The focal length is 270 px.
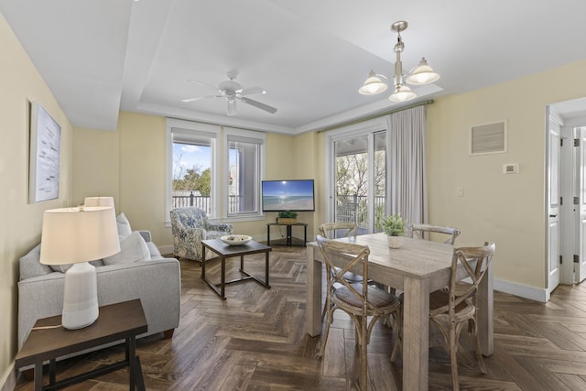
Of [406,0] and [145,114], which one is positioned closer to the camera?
[406,0]

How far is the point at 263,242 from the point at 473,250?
487cm

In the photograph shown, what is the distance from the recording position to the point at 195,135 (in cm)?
521

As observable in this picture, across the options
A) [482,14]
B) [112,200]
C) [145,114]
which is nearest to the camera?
[482,14]

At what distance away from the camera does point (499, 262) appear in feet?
10.5

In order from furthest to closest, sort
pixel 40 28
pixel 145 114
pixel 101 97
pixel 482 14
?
1. pixel 145 114
2. pixel 101 97
3. pixel 482 14
4. pixel 40 28

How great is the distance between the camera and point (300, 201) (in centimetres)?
576

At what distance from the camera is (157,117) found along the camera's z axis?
475 centimetres

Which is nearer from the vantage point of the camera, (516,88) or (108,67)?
(108,67)

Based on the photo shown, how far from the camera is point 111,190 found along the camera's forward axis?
434 cm

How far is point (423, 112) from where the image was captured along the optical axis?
381 cm

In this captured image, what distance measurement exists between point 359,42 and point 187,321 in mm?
2892

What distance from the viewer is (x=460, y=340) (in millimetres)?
2176

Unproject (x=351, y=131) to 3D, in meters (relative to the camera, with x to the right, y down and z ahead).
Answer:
(1.13, -1.25, 5.21)

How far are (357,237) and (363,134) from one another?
2.97 meters

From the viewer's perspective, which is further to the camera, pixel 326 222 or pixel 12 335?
pixel 326 222

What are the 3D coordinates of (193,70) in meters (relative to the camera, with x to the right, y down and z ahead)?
(-1.17, -1.48, 3.16)

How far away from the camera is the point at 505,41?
7.54 feet

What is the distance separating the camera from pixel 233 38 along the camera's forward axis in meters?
2.49

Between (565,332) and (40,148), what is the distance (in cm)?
463

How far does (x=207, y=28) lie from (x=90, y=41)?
38.2 inches

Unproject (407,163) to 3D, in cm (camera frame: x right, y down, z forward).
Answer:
(173, -48, 403)

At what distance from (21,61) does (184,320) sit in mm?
2293
